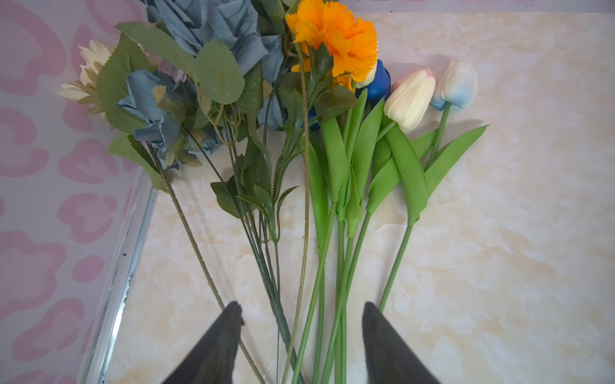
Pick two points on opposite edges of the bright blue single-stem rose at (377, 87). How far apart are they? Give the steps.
True size ≈ 3.2 cm
Edges: (372, 101), (386, 69)
Apparent size = √((386 − 372)² + (101 − 69)²) = 35 px
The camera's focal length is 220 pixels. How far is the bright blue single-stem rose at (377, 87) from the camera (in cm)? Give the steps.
Distance = focal length × true size ÷ apparent size = 220 × 3.2 ÷ 35 = 20.1 cm
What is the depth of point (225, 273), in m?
0.233
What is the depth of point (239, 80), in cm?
15.1
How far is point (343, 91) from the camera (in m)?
0.181
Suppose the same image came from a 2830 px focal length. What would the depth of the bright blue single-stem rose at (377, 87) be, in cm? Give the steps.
Distance = focal length × true size ÷ apparent size = 2830 × 3.2 ÷ 35 = 258.7 cm
